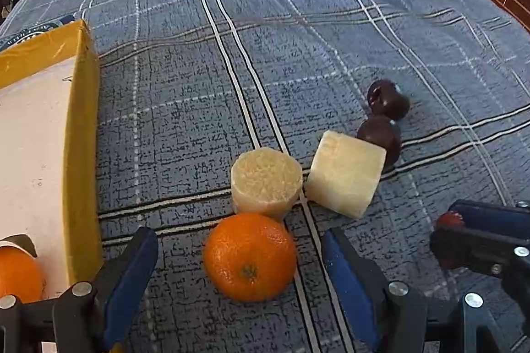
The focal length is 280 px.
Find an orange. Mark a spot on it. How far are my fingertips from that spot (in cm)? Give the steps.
Where the fingertips would meet: pixel (239, 230), depth ≈ 13.1 cm
Orange: pixel (250, 256), depth ≈ 9.9 cm
Ahead = object depth - fingertip depth = 9.9 - 13.1 = -3.2 cm
Right of the fingertips ≈ 0.4 cm
Down from the fingertips ≈ 0.2 cm
Distance = √(ahead² + right² + down²) = √((-3.2)² + 0.4² + 0.2²) = 3.2 cm
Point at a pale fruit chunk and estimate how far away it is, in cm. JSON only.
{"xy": [346, 165], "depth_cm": 11.5}
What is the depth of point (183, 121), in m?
0.173
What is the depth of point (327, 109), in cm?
17.6
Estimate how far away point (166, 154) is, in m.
0.162
